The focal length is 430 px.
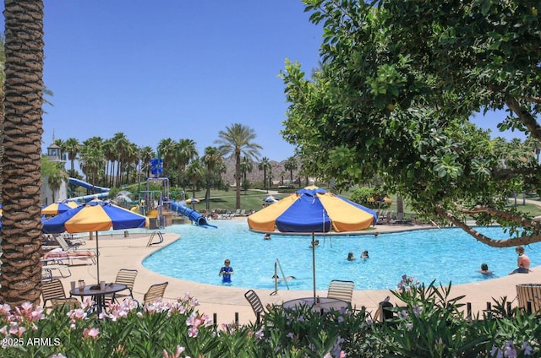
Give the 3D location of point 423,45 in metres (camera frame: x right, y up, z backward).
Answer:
(1.71, 1.49, -4.76)

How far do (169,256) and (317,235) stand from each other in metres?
11.0

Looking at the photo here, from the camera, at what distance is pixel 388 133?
3.90 m

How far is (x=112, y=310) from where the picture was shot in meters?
4.56

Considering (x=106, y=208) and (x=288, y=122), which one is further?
(x=106, y=208)

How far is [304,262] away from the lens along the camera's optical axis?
22.0 m

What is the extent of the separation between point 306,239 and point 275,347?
1053 inches

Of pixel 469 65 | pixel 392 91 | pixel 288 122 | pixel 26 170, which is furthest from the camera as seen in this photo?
pixel 288 122

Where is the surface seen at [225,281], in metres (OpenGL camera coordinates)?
(-1.84, -4.18, -17.42)

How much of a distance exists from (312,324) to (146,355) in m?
1.77

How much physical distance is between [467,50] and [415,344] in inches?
127

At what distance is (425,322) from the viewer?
3.74 m

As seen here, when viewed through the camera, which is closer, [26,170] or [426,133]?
[426,133]

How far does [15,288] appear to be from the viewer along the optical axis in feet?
22.6

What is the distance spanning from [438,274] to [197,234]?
64.6ft

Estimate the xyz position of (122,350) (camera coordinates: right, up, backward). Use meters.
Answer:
(-1.21, -1.40, -3.48)

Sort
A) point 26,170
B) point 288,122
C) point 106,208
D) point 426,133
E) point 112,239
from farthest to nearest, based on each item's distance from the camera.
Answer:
point 112,239 → point 106,208 → point 288,122 → point 26,170 → point 426,133

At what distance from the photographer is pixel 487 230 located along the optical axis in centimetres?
3125

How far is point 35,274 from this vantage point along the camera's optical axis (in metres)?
7.08

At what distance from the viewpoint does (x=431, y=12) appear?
13.7ft

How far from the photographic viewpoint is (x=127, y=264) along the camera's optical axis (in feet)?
57.2

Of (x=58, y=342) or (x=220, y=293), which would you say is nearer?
(x=58, y=342)

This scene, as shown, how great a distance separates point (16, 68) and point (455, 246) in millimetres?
25110
